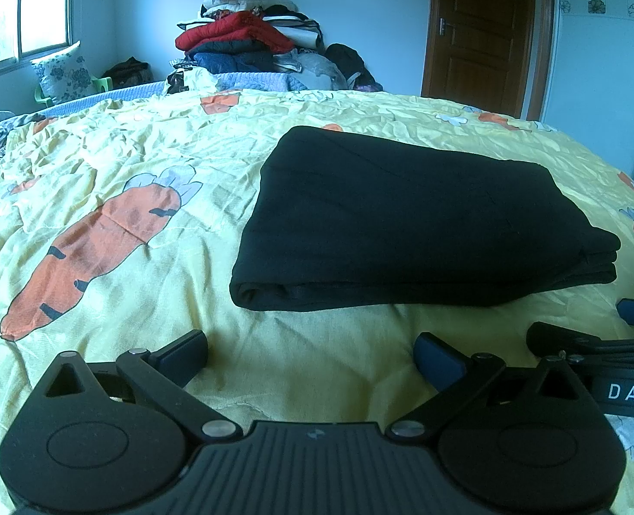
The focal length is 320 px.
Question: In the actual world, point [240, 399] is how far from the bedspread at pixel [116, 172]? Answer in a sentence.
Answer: The Euclidean distance from point [240, 399] to the bedspread at pixel [116, 172] measures 11.7 in.

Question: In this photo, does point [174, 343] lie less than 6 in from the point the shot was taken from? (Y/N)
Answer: Y.

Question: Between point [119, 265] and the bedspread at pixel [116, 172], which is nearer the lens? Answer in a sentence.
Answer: Between the bedspread at pixel [116, 172] and point [119, 265], the one more in the foreground is point [119, 265].

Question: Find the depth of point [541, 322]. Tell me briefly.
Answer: Point [541, 322] is at a depth of 5.8 in.

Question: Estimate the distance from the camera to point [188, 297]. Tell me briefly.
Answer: The photo places point [188, 297] at a depth of 6.6 in.

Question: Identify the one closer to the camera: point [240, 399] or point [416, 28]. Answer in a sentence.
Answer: Of point [240, 399] and point [416, 28], the lower depth value goes to point [240, 399].

